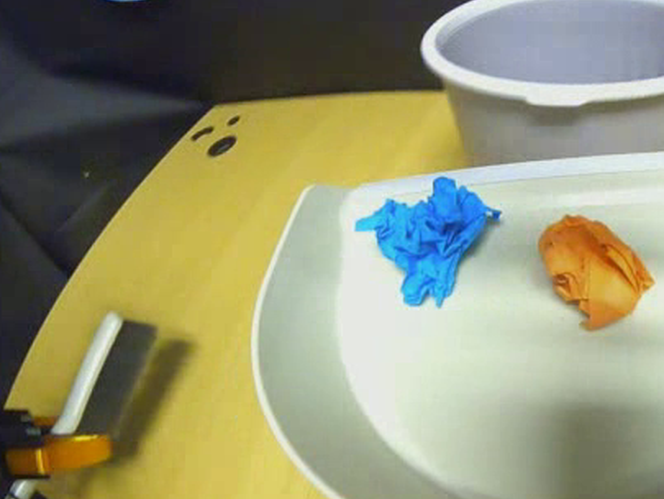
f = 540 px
The distance from the camera to point <500, 261> is 18.4 centimeters.
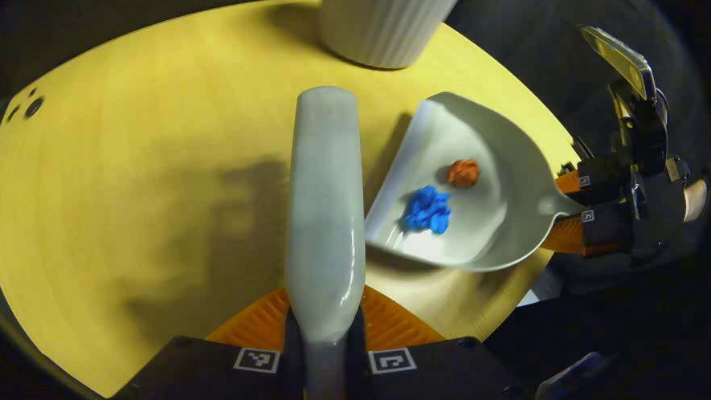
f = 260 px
The distance from the camera to point <388, 288> is 20.1 centimeters.
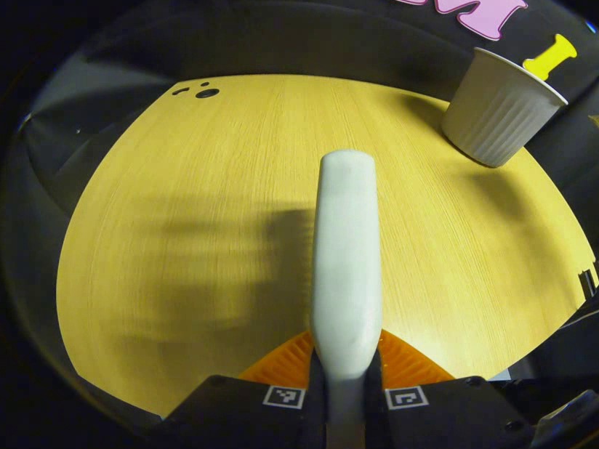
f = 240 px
The distance from the camera to point <354, 333> is 9.4 centimeters.
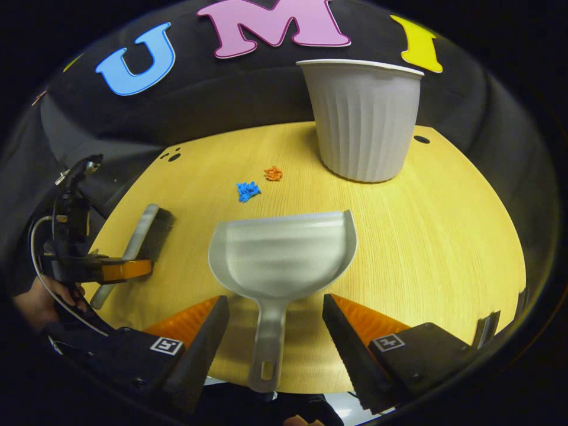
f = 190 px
The distance from the camera to point <351, 283> is 22.3 centimeters.
